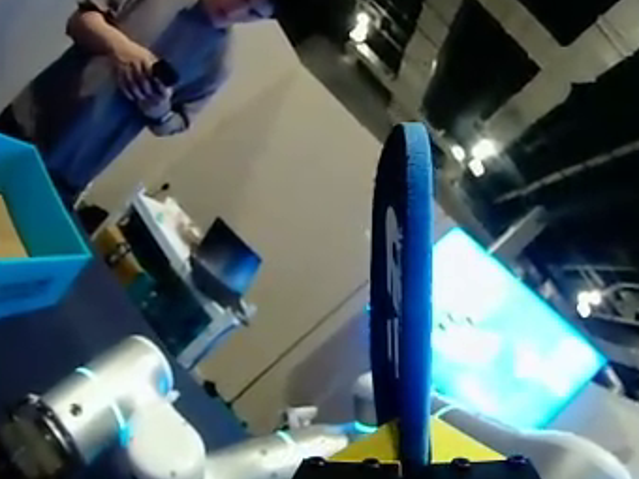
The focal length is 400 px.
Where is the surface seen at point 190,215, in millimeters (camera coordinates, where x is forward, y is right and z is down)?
(2534, -857, -166)

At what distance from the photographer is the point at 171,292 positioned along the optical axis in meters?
1.77

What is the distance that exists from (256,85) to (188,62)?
167.2 cm

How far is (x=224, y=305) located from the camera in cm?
170.9

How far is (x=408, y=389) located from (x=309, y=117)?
2.57 m

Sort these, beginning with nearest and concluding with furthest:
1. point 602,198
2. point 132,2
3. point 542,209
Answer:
1. point 132,2
2. point 602,198
3. point 542,209

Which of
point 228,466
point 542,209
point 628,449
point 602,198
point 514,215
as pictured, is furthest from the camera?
point 514,215

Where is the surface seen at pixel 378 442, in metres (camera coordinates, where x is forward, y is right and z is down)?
(0.096, 0.014, 0.054)

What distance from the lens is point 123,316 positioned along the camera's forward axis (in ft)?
2.88

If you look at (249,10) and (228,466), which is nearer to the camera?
(228,466)

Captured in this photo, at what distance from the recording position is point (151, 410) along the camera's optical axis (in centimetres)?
42.5

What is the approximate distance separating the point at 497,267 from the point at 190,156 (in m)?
2.06

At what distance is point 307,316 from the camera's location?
228.8 cm

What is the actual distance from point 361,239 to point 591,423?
6.508 feet

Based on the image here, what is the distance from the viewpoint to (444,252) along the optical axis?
1903mm

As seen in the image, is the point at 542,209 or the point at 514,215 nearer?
the point at 542,209

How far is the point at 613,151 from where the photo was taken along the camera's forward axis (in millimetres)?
3949

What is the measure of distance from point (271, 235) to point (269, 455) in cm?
195.7

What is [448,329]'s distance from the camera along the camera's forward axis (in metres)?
1.74

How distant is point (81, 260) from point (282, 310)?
68.45 inches

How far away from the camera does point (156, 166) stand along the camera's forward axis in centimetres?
257.4

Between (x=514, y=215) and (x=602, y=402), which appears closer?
(x=602, y=402)

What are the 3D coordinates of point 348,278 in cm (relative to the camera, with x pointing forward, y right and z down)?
(228.7, 16.7, 22.7)
